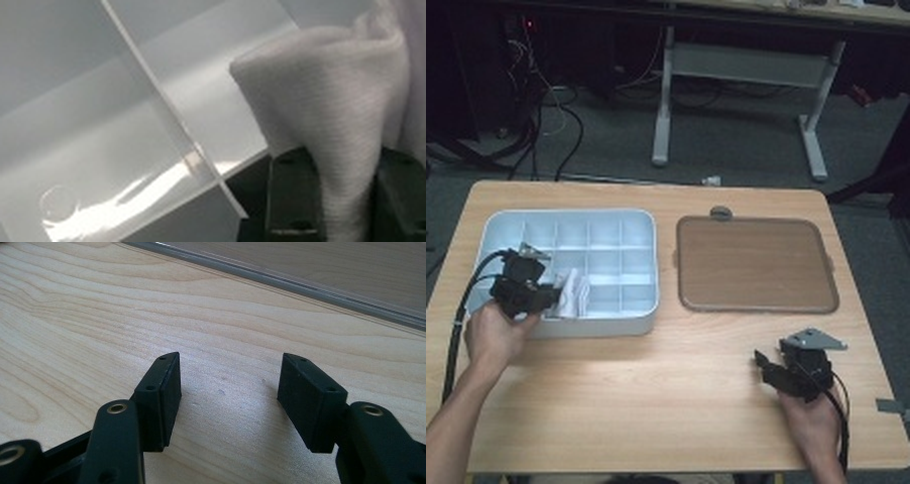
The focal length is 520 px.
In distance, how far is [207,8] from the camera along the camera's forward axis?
297 millimetres

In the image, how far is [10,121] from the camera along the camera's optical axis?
277mm

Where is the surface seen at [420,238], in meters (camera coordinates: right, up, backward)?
(0.032, -0.018, -0.074)

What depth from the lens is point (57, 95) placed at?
27.9 cm

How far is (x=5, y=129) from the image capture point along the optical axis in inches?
10.87

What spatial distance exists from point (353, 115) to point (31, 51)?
19.7 cm

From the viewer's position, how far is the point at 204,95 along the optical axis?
275 mm

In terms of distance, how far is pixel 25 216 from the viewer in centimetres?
25.8

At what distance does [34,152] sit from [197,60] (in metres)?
0.095

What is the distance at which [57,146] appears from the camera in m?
0.272

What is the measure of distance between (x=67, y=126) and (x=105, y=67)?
0.036 m

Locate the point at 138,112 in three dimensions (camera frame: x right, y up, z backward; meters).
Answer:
(-0.037, 0.004, -0.276)

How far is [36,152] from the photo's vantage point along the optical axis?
27.1cm

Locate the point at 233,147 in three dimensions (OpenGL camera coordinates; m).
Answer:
(0.011, -0.014, -0.260)

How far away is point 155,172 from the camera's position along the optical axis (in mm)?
261

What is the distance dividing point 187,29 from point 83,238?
0.406 ft
